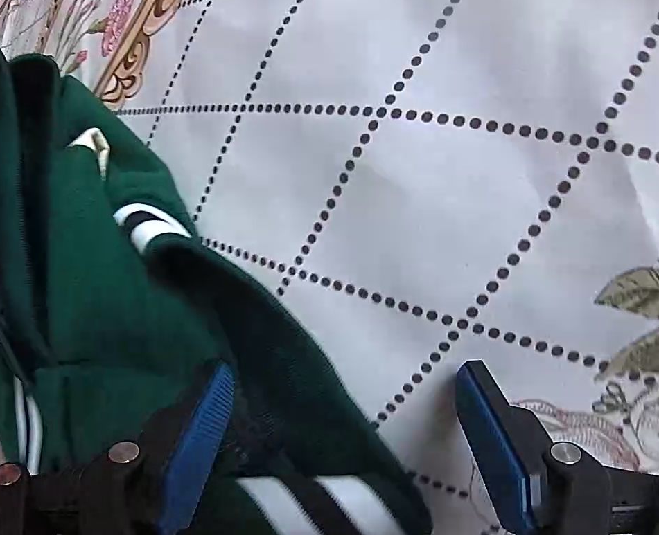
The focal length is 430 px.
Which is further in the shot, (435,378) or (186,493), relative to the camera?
(435,378)

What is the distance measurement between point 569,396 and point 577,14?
0.378ft

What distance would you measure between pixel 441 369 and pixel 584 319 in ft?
0.16

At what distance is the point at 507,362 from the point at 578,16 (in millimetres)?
108

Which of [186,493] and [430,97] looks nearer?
[186,493]

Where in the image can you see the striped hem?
[319, 508]

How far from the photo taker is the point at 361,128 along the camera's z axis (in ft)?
0.45

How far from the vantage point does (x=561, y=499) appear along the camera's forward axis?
0.06 m

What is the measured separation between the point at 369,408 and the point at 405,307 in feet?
0.13

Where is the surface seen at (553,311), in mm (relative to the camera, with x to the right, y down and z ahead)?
(64, 13, 108)

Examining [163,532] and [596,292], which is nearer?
[163,532]

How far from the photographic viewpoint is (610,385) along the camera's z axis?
3.91 inches

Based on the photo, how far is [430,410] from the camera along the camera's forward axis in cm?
13.1

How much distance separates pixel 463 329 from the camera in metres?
0.12

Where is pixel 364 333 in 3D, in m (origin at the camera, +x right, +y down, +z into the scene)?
(0.012, 0.023, 0.143)

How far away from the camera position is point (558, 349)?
10.8 cm

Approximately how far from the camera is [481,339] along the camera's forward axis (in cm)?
12.0

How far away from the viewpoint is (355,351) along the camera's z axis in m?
0.14
